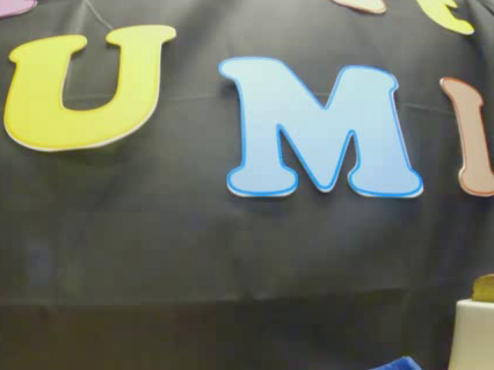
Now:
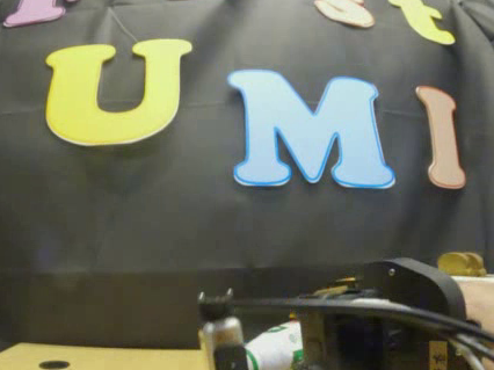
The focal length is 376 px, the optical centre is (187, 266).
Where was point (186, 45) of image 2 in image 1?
[168, 31]
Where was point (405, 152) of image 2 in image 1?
[431, 153]
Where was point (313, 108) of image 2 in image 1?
[323, 101]
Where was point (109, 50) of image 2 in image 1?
[80, 40]
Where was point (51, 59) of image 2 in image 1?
[15, 54]
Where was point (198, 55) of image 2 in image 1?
[184, 42]
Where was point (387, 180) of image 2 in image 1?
[414, 187]
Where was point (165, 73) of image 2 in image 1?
[143, 62]
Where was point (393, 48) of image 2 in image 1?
[409, 36]
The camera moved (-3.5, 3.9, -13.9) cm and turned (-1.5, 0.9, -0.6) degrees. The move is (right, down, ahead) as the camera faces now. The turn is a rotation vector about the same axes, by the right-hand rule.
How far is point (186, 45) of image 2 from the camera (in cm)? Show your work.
Match in image 1: (168, 31)
Lens distortion: too large to triangulate
Depth by eye ≈ 73.3 cm
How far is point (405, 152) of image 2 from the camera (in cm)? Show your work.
Match in image 1: (431, 153)
Lens distortion: too large to triangulate
Depth by eye ≈ 72.8 cm
